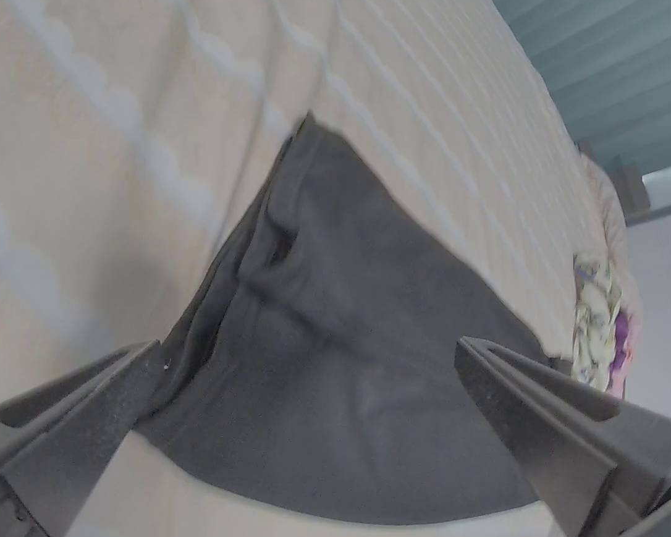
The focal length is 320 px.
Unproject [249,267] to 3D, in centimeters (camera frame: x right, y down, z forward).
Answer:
(-4.0, 0.1, 14.8)

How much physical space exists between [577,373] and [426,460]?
0.505 meters

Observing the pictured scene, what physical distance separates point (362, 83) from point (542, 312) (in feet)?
1.348

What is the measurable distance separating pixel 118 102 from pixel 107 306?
0.306 ft

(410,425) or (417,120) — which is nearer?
(410,425)

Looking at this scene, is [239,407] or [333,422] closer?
[239,407]

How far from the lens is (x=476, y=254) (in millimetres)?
320

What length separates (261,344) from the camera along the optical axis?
0.145 metres

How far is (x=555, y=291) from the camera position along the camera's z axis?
1.642ft

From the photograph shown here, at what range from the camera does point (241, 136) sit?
0.520 ft

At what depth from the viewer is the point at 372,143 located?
23.5 centimetres

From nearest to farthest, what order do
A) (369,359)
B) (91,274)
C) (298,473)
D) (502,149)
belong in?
(91,274)
(298,473)
(369,359)
(502,149)

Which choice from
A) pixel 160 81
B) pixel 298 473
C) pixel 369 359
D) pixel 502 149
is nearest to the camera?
pixel 160 81

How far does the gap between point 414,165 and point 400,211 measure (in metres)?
0.065

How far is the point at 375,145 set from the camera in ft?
0.775

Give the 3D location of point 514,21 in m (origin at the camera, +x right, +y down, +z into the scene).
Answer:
(0.839, -1.035, 1.054)

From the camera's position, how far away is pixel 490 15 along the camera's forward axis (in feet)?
2.280

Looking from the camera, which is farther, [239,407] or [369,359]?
[369,359]

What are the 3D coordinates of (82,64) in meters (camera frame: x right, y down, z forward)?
(-0.120, -0.090, 0.103)

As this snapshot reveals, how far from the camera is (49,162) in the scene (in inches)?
3.83

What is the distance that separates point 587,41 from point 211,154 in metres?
1.725

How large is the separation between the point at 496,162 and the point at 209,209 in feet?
1.321

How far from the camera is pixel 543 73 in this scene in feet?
3.956
